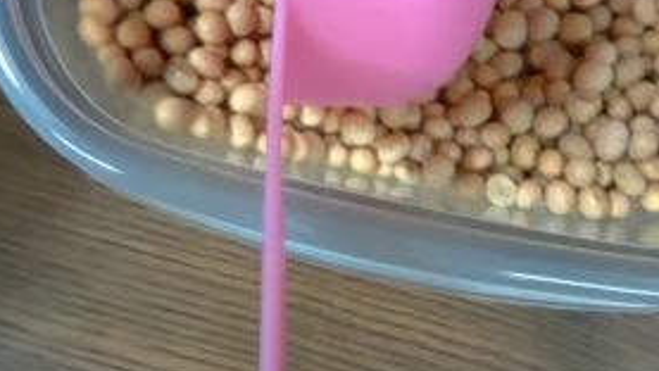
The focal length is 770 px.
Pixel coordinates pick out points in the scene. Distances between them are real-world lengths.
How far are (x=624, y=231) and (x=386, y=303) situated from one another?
0.211 feet

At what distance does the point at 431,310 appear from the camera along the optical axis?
7.93 inches

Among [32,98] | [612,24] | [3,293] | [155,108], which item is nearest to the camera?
[32,98]

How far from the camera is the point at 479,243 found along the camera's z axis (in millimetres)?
128

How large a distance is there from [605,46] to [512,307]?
6.9cm

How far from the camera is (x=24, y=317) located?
200mm

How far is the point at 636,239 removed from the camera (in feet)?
0.521

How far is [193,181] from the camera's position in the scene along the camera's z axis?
125 mm

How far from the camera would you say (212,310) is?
0.201 metres

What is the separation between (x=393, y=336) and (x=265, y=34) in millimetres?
86

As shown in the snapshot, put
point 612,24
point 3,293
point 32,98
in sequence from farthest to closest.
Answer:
point 3,293
point 612,24
point 32,98

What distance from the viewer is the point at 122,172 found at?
12.6 centimetres

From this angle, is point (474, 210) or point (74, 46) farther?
point (474, 210)

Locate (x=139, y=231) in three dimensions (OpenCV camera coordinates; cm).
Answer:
(-5.0, 1.2, 20.0)

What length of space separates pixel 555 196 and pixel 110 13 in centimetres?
9.7

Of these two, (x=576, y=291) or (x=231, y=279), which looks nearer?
(x=576, y=291)

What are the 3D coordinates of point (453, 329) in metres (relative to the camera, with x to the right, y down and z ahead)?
(0.032, 0.038, 0.202)

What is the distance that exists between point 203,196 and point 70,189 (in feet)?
0.287

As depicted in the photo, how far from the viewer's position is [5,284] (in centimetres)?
20.0

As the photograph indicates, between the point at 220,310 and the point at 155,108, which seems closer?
the point at 155,108

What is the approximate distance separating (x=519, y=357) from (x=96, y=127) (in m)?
0.129

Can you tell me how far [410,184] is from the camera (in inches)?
6.49

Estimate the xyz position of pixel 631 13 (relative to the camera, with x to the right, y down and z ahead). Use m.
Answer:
(0.064, -0.036, 0.173)
